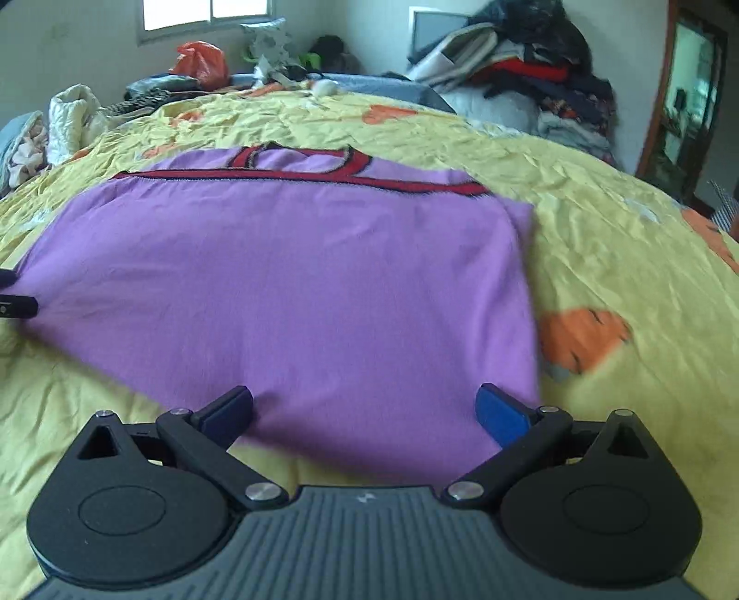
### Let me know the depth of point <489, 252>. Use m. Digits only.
0.225

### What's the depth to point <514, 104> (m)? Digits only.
1.475

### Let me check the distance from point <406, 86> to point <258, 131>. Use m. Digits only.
0.583

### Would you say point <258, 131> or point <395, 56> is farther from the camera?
point <395, 56>

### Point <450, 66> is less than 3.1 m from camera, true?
yes

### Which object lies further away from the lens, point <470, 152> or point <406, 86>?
point <406, 86>

